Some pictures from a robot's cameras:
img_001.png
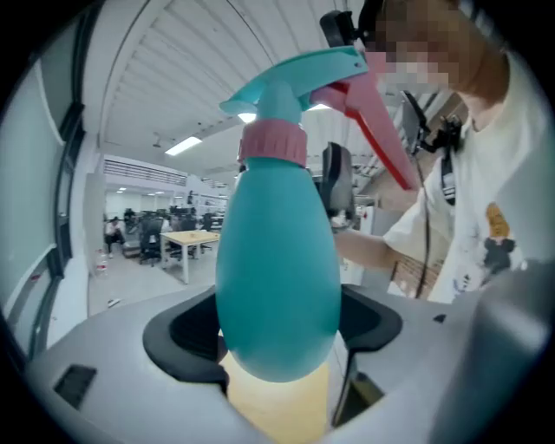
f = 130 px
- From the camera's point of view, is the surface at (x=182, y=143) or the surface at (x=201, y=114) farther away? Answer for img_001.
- The surface at (x=182, y=143).
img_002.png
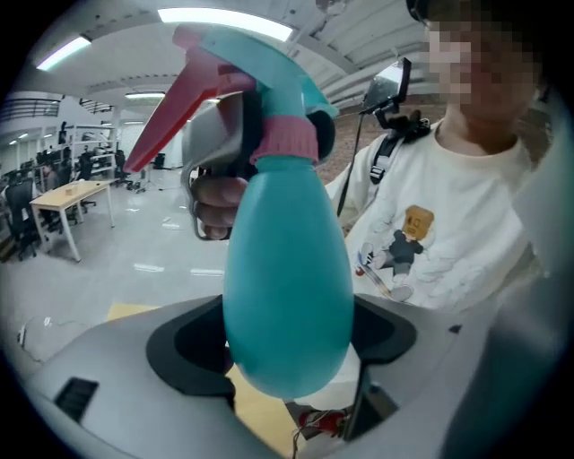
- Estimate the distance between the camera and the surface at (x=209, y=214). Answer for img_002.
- Roughly 0.1m.
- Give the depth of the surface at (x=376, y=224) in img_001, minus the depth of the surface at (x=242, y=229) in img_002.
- 1.7m.
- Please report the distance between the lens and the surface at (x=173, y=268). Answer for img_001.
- Roughly 2.4m.
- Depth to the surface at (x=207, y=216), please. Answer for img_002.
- Roughly 0.1m.
